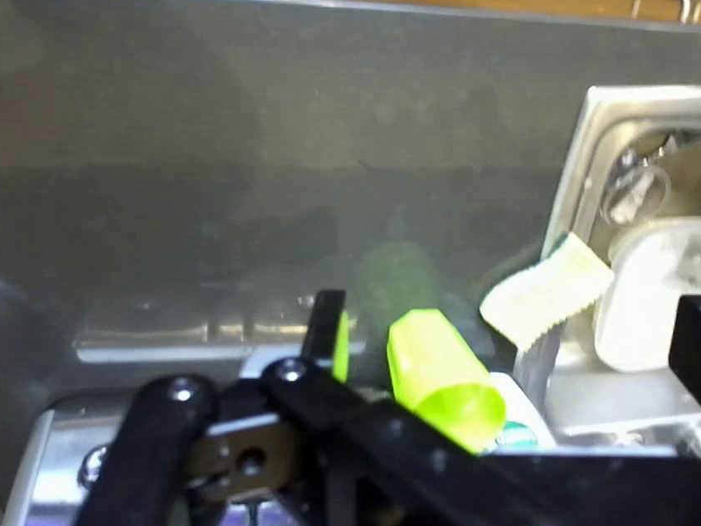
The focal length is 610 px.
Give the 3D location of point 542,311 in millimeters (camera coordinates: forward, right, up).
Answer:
(554, 179, -45)

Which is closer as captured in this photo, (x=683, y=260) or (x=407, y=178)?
(x=407, y=178)

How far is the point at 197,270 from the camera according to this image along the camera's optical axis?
0.495 meters

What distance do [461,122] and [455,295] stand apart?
6.42 inches

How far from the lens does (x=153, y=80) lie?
42.3cm

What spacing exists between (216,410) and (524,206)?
449 mm

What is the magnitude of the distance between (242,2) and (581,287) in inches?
14.53

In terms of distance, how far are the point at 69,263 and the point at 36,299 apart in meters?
0.041

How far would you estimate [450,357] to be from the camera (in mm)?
500

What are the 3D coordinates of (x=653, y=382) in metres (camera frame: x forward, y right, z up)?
(0.679, 0.350, -0.139)

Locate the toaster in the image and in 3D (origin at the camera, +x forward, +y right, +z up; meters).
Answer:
(46, 484), at (0.447, -0.210, -0.155)

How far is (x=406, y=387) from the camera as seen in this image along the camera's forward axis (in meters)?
0.496

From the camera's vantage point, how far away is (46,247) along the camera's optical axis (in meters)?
0.468

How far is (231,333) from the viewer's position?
53.3cm

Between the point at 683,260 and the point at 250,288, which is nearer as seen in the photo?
the point at 250,288

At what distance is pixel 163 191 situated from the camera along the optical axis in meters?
0.459

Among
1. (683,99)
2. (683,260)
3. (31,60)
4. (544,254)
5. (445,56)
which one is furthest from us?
(683,260)

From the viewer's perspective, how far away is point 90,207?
0.458 m
